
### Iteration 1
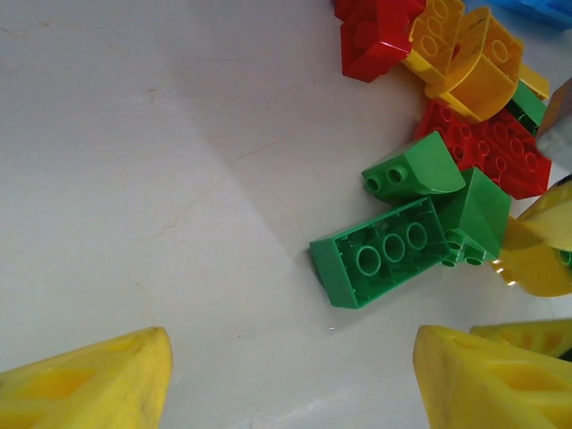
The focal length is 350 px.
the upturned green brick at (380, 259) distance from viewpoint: 154 mm
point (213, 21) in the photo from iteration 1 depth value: 164 mm

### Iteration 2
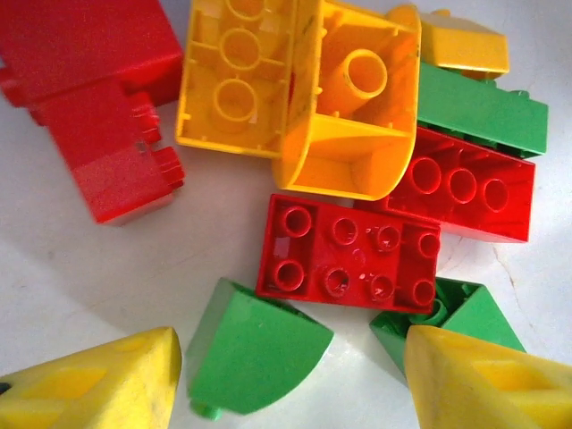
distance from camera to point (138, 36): 88 mm

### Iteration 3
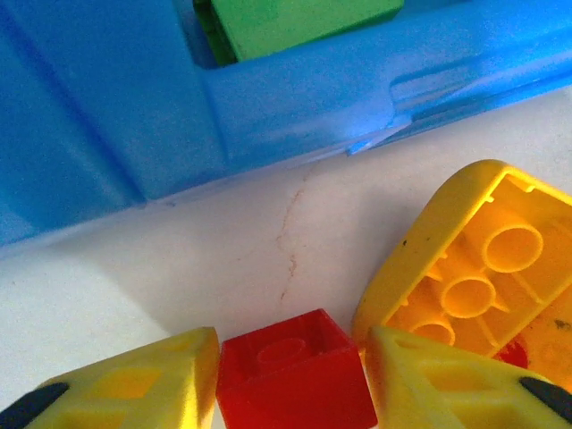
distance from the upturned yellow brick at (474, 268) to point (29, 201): 85 mm
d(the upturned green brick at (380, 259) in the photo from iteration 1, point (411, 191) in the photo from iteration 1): 39 mm
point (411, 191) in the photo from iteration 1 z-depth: 168 mm
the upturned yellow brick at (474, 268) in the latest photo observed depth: 81 mm
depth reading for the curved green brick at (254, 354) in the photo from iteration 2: 92 mm
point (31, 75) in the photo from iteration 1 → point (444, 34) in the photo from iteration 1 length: 211 mm
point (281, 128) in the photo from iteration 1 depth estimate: 169 mm
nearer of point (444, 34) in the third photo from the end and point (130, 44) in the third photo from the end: Point (130, 44) in the third photo from the end
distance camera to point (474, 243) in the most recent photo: 80 mm
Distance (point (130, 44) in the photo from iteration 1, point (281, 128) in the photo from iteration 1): 73 mm
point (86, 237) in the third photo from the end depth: 125 mm
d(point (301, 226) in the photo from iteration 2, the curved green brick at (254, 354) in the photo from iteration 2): 39 mm
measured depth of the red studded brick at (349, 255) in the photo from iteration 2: 114 mm
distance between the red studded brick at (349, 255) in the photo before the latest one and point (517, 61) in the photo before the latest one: 137 mm
